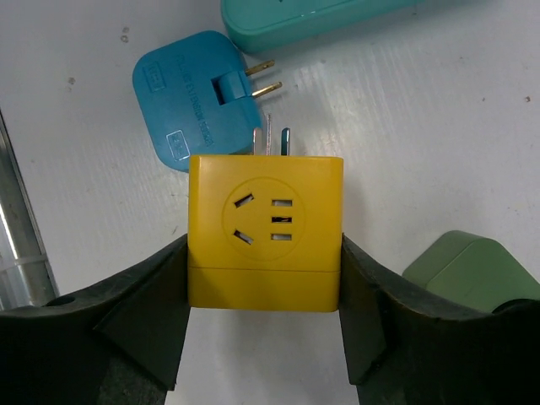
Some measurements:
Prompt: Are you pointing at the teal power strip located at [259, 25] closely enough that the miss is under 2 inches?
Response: no

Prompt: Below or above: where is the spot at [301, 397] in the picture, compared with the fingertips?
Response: In the picture, the spot at [301, 397] is below the fingertips.

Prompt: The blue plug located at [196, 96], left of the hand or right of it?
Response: From what I can see, left.

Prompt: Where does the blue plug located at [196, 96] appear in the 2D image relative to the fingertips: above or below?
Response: The blue plug located at [196, 96] appears above the fingertips in the 2D image.

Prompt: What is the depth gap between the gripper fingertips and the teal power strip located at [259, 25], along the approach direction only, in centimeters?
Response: 8 centimeters more.

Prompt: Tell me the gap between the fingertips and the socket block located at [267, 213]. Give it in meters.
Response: About 0.03 meters from the socket block located at [267, 213].

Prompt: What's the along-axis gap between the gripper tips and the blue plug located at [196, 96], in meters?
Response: The blue plug located at [196, 96]: 0.07 meters.

